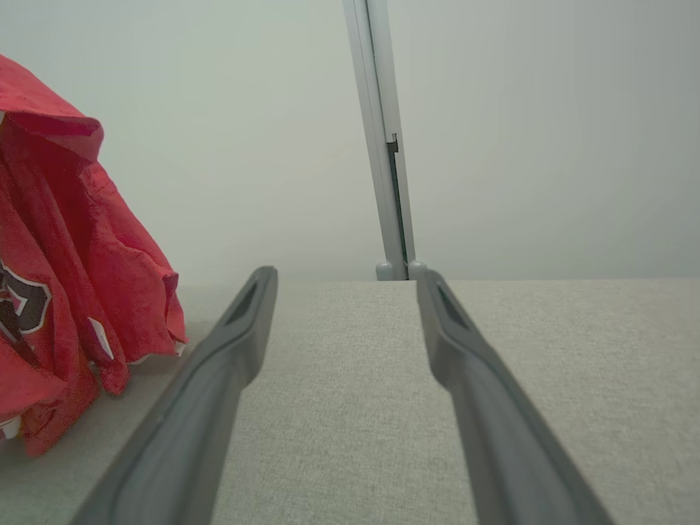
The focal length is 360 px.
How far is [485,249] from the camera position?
2.252ft

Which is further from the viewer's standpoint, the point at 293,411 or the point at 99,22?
the point at 99,22

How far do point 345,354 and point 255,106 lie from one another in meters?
0.568

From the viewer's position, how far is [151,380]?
0.337 m

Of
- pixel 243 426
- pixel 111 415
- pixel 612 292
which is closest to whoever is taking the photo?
pixel 243 426

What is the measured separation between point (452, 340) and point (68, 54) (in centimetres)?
106.3

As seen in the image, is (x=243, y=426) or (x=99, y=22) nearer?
(x=243, y=426)

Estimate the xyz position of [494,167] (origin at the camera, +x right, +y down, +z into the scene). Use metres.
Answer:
(0.249, -0.165, 0.611)

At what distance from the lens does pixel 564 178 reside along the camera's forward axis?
58.4 centimetres

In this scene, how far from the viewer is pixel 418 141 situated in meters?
0.634

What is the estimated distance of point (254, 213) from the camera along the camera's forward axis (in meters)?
0.814

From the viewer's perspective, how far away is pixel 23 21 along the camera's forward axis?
766 millimetres

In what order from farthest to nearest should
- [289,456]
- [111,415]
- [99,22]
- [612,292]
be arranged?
[99,22]
[612,292]
[111,415]
[289,456]

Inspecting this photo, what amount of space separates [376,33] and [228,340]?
25.12 inches

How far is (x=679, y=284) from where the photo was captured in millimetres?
343

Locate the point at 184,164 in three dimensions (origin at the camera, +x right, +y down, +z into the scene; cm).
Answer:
(-37.6, -22.4, 81.1)

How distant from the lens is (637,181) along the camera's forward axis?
551mm

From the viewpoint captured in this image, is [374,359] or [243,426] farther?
[374,359]

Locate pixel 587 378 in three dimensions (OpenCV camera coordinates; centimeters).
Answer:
(17.1, 8.3, 25.3)

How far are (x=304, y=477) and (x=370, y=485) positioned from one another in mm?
42

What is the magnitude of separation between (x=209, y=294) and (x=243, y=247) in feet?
1.209

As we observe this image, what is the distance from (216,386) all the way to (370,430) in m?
0.204

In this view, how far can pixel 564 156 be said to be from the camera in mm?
570
